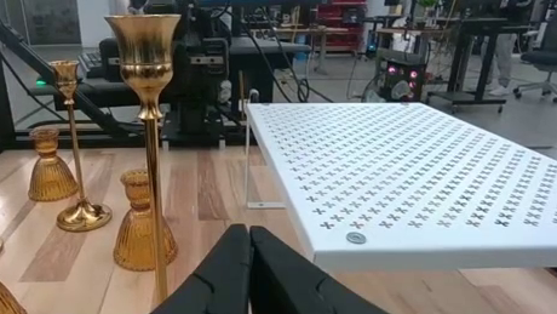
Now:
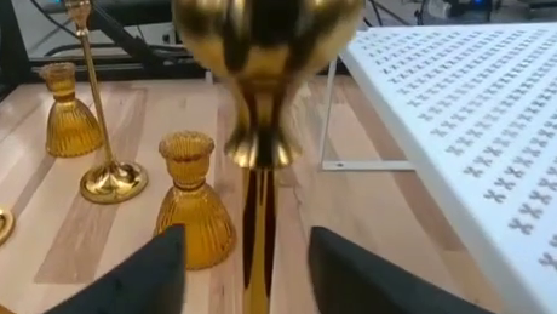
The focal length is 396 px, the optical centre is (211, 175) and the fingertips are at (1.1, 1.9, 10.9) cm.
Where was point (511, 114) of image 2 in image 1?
[346, 159]
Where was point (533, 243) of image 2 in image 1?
[321, 217]
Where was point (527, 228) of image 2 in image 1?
[321, 212]
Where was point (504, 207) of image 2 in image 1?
[314, 203]
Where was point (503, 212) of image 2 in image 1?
[312, 205]
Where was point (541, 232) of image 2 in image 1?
[328, 213]
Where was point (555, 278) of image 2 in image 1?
[324, 230]
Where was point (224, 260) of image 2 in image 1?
[167, 264]
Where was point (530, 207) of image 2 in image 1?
[329, 203]
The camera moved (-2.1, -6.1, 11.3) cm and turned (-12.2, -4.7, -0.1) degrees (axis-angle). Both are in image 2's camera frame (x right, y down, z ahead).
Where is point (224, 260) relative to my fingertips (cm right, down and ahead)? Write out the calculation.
Match in image 1: (167, 264)
Lens distortion: small
With the camera's turn undone = (167, 264) rotated by (12.2, 4.7, 0.1) degrees = (200, 178)
Disparity in y = 178 - 260 = -82 px
Pixels from centre = 178 - 175 = 3 px
Depth = (focal length × move down - pixels from centre × move ahead) / disparity = (396 × (-6.1) - 3 × 11.3) / (-82) = (-2415.6 - 33.9) / (-82) = -2449.5 / (-82) = 29.9 cm
Right of the camera = (x - centre x) × depth / focal length = (224 - 211) × 29.9 / 396 = 1.0 cm
Down from the camera = (y - centre y) × depth / focal length = (260 - 175) × 29.9 / 396 = 6.4 cm
From the fingertips = (right, down, depth) - fingertips = (1.0, 6.4, 29.9) - (1.1, 1.9, 10.9) = (-0.1, 4.5, 19.0) cm
Is that point where the fingertips would close? no
